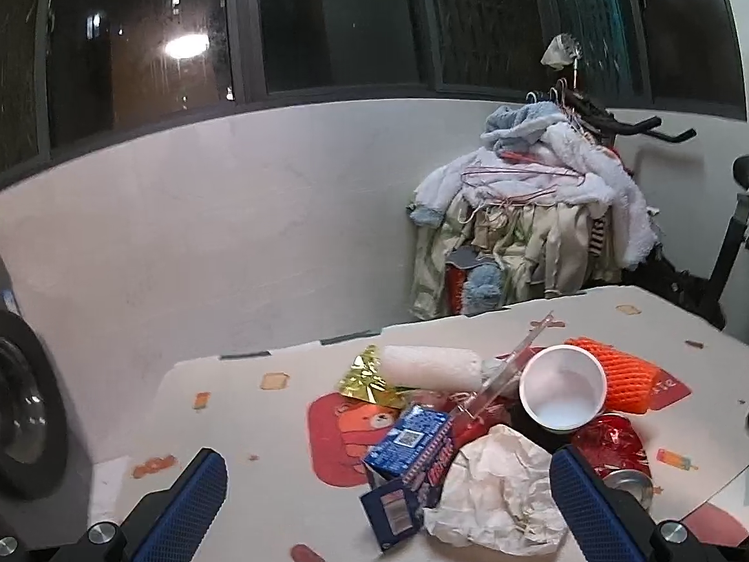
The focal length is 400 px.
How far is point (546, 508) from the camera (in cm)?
29.5
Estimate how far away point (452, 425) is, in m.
0.35
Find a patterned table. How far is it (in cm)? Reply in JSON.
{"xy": [257, 551], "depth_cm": 31.3}
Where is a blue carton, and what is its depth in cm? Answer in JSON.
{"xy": [410, 455], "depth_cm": 30.8}
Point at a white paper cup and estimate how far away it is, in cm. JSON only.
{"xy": [561, 386], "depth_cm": 36.4}
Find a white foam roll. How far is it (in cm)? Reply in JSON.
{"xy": [428, 367], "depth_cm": 43.5}
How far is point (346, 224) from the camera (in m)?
1.27
